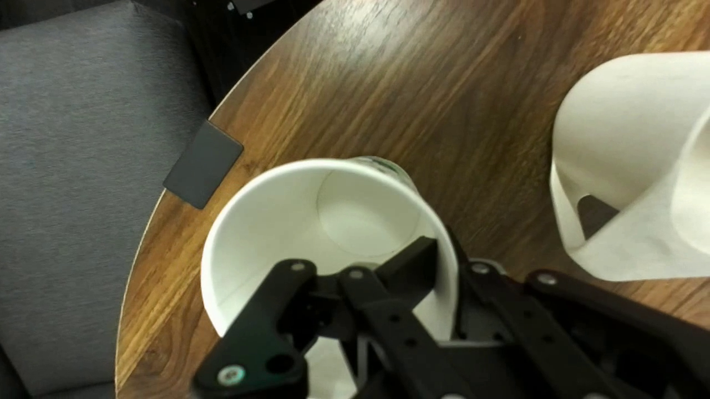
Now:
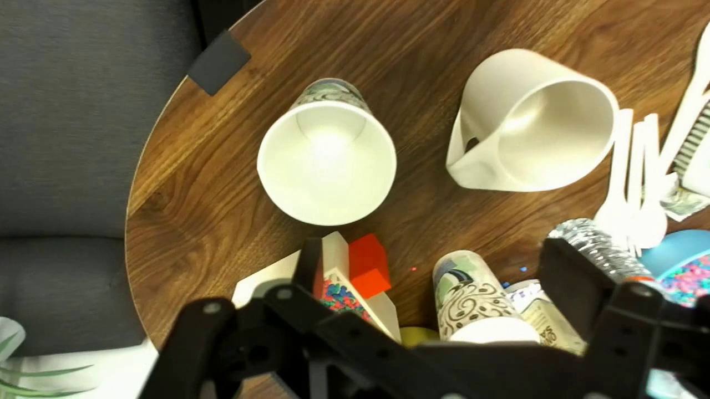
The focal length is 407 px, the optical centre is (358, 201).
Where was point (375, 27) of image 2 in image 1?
[407, 73]
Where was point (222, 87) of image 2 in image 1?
[213, 196]
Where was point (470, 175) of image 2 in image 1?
[615, 260]
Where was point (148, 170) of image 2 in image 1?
[134, 323]
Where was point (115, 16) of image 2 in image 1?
[135, 147]
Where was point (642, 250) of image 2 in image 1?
out of view
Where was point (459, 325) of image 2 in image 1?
out of view
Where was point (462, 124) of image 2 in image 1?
[562, 180]
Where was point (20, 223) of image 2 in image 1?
[59, 377]
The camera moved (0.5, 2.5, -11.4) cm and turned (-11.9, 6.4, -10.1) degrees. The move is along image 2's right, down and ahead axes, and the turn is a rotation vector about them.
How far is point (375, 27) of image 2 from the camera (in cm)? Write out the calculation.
Match in image 1: (407, 73)
Lens distortion: small
Without the rotation = (407, 73) rotated by (11.9, -6.4, 10.1) degrees = (395, -18)
Shift in y = -18 - 27 = -45 px
Pixels from centre = -18 - 201 = -219 px
Depth = (focal length · move down - pixels from centre · move ahead) / shift = (407 · 2.5 - (-219) · (-11.4)) / (-45) = (1017.5 - 2496.6) / (-45) = -1479.1 / (-45) = 32.9 cm
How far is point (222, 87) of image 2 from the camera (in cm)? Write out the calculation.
Match in image 1: (213, 196)
Lens distortion: small
Without the rotation = (213, 196) rotated by (11.9, -6.4, 10.1) degrees = (165, 76)
Shift in x = 165 - 222 = -57 px
Pixels from centre = 165 - 358 = -193 px
Depth = (focal length · move right - pixels from centre · move ahead) / shift = (407 · 0.5 - (-193) · (-11.4)) / (-57) = (203.5 - 2200.2) / (-57) = -1996.7 / (-57) = 35.0 cm
